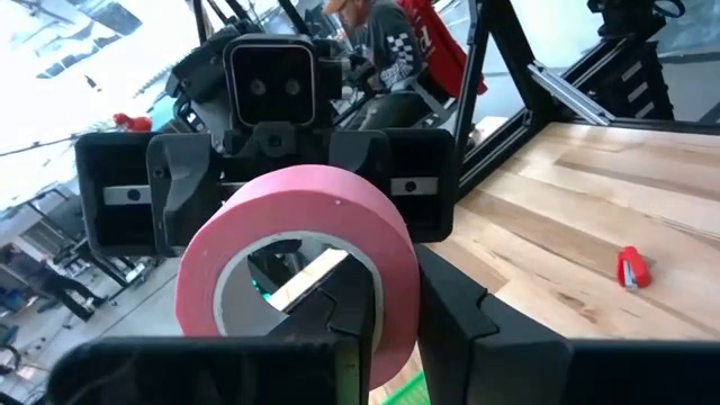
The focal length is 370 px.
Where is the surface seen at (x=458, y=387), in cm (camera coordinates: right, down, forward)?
(1.7, 3.3, 6.5)

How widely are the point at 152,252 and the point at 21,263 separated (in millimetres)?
4872

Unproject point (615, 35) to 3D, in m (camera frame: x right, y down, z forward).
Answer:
(0.501, -0.338, 0.713)

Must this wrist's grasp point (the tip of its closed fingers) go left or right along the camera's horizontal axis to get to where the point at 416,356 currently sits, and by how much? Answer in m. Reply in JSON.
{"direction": "right", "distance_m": 0.055}

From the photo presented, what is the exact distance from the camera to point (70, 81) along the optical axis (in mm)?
3496

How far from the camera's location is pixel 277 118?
0.21 m

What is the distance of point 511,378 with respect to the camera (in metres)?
0.05

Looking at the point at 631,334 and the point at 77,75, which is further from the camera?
the point at 77,75

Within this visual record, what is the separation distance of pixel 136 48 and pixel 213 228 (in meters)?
4.31

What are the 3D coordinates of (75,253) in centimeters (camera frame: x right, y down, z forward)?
(-307.0, 51.2, 385.4)

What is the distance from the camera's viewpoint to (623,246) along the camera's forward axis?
0.39 metres

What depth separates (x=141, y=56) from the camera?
351.2cm

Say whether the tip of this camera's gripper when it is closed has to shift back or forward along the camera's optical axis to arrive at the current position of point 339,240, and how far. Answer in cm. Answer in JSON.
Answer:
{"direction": "back", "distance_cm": 2.8}

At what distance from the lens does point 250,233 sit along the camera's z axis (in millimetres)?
80

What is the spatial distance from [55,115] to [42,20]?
844mm

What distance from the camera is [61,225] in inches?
148.66

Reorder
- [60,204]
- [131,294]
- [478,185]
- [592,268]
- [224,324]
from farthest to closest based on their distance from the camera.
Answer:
[131,294], [60,204], [478,185], [592,268], [224,324]

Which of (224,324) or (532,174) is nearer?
(224,324)

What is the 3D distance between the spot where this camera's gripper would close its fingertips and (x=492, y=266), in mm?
413

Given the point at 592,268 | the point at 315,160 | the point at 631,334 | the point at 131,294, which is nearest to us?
the point at 315,160

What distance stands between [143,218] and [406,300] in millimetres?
164

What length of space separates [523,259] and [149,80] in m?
4.12

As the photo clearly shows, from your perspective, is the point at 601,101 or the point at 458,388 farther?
the point at 601,101

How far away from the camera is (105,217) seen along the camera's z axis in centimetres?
17.9

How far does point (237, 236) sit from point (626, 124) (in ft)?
2.13

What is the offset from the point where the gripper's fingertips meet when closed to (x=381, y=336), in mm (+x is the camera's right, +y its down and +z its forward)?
(-6, 12, -22)

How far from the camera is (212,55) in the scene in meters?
0.25
